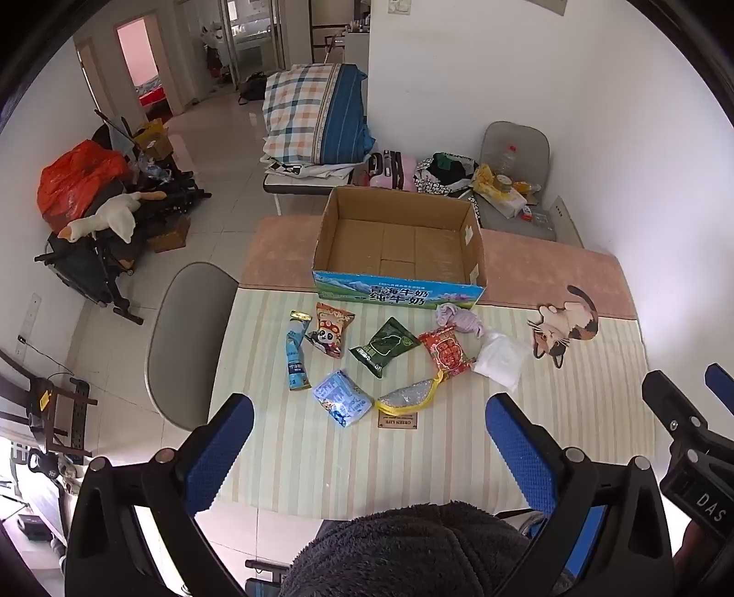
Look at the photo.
Operator: please estimate depth for the spot at pixel (485, 112)
In mm, please. A rough figure will do. Digits only.
Robot: 986
Operator: please estimate depth for the spot at pixel (461, 374)
In mm, please. A rough figure will do. Digits only.
Robot: 539
Operator: please estimate depth for the spot at pixel (197, 176)
In mm, please. A rough figure will do. Digits only.
Robot: 1915
Operator: please estimate depth for the spot at pixel (503, 366)
In mm, please. A rough figure will do. Digits only.
Robot: 496
Operator: please estimate depth for the spot at pixel (469, 492)
In mm, please. A rough figure will do. Digits only.
Robot: 433
Operator: please estimate depth for the spot at pixel (311, 278)
In mm, please. A rough figure will do. Digits only.
Robot: 626
Operator: Where along the depth axis is the spot at pixel (590, 361), counting from the camera? In mm, please. A rough figure will do. Digits only.
Robot: 555
